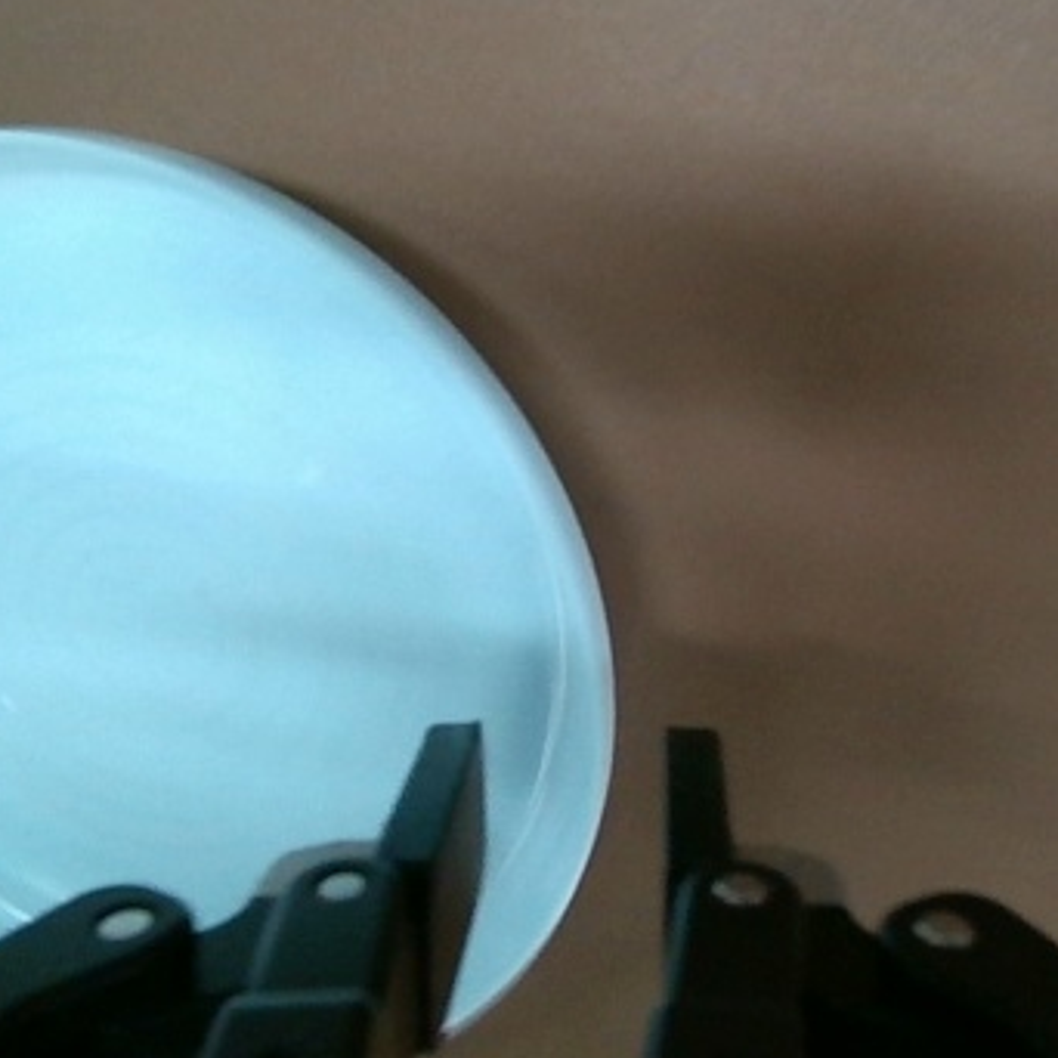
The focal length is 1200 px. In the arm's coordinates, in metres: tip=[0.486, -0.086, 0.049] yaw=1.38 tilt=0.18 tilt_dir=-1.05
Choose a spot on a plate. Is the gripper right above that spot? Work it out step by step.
Plate: pixel (103, 518)
Going straight down, the gripper lands at: (623, 668)
Error right in the image: about -0.098 m
Error up in the image: about 0.019 m
Image right, in the arm's axes = (cos(yaw), sin(yaw)) = (cos(1.38), sin(1.38)) = (0.190, 0.982)
Image up, in the arm's axes = (-sin(yaw), cos(yaw)) = (-0.982, 0.190)
Move = error right * image right + error up * image up = -0.098 * (0.190, 0.982) + 0.019 * (-0.982, 0.190) = (-0.037, -0.093) m
Goal = tip + move = (0.486, -0.086) + (-0.037, -0.093) = (0.449, -0.179) m
Distance to move = sqrt((-0.037)^2 + (-0.093)^2) = 0.100 m
Lined up (within 0.02 m)? 0.100 >= 0.02, so no
